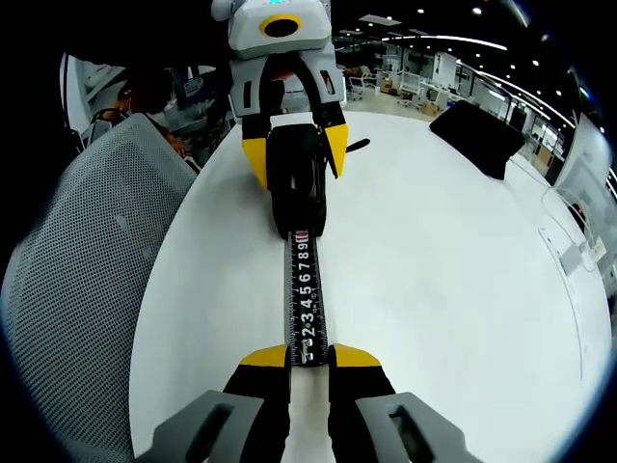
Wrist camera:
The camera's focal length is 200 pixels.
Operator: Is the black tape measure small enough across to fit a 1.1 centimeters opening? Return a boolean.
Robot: false
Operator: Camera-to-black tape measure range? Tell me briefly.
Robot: It's 12.8 centimeters away.
